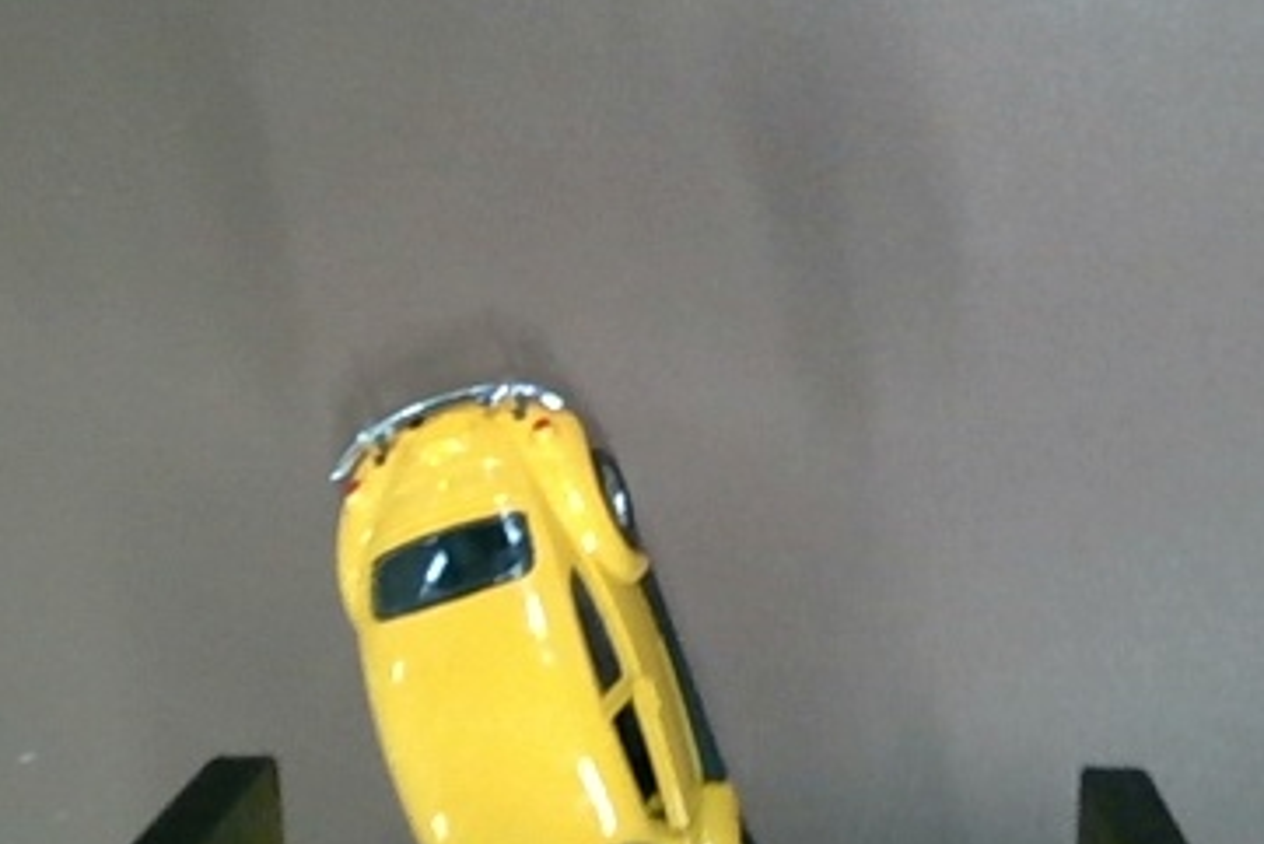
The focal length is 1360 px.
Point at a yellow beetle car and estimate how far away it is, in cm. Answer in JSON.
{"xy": [551, 754], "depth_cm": 20.2}
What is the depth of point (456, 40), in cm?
22.8
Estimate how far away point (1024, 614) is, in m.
0.231
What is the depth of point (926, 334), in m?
0.228
